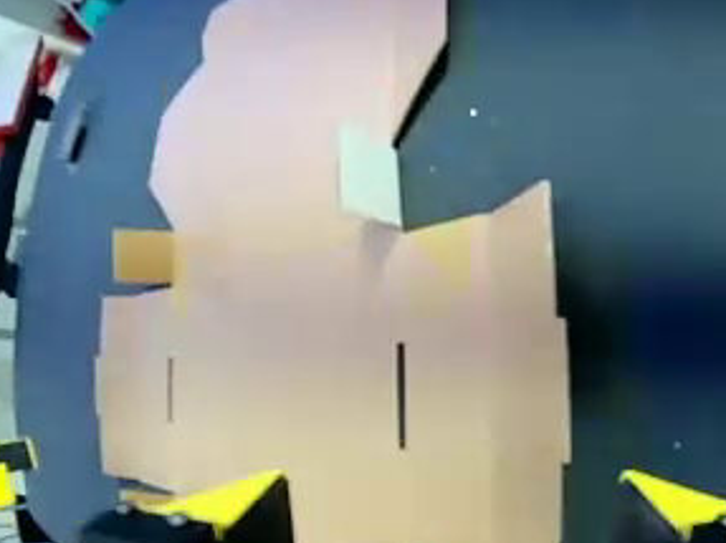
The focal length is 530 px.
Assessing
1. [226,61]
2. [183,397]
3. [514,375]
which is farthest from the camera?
[226,61]

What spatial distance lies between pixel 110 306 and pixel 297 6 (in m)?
0.262

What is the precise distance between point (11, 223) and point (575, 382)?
1.462 meters

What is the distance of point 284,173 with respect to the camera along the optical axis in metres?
0.294

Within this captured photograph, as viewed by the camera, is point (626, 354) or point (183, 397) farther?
point (183, 397)

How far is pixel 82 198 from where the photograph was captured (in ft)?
1.771

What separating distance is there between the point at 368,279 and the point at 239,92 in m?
0.188

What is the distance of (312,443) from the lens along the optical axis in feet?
0.808

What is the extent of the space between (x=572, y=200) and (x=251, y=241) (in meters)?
0.185

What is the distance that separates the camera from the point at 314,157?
28.0 centimetres

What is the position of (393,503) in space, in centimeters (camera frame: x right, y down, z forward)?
(1.1, 9.9, 21.0)

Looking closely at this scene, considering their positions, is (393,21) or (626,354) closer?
(626,354)

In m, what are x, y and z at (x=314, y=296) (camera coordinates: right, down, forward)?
(-0.024, 0.012, 0.260)

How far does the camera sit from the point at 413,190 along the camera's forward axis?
0.233 meters

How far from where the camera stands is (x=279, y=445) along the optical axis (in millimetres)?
261

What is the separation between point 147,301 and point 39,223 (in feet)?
1.441

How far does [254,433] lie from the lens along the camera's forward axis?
27.5cm

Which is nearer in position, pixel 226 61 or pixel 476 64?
pixel 476 64

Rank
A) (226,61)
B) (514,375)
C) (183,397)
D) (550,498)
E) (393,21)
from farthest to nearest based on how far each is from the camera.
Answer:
(226,61), (183,397), (393,21), (514,375), (550,498)

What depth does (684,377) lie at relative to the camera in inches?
5.81

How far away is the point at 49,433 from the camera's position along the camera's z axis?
1.729ft

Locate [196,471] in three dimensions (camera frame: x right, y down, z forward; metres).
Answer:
(-0.109, 0.124, 0.308)

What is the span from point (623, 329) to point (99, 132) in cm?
57.8
